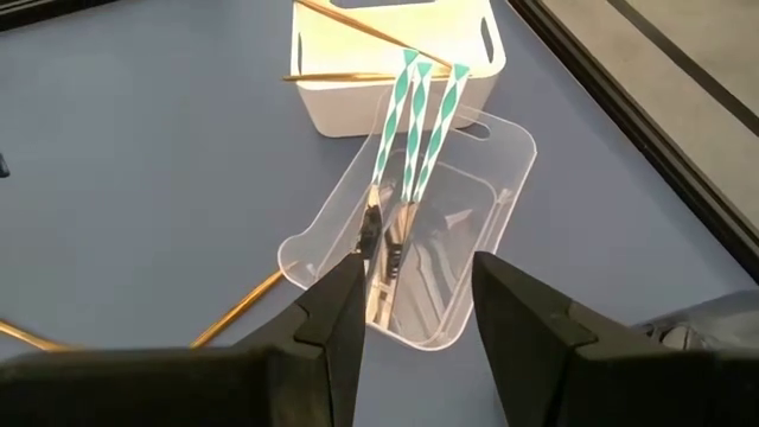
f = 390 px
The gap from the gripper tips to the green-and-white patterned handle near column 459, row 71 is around 0.25 meters.
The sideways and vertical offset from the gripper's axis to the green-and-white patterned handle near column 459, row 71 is 0.06 meters to the right and 0.05 meters up.
